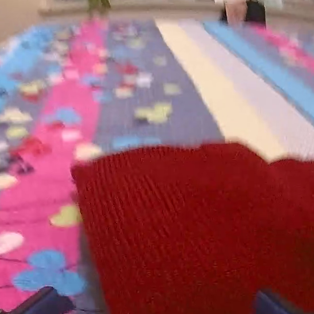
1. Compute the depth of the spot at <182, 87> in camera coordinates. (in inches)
About 31.8 inches
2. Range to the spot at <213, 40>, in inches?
About 50.2 inches
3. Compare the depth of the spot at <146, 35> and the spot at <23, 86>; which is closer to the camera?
The spot at <23, 86>
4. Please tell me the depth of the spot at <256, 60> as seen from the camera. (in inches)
About 42.3 inches
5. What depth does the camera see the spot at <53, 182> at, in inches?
About 18.5 inches
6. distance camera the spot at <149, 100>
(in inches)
About 28.6 inches
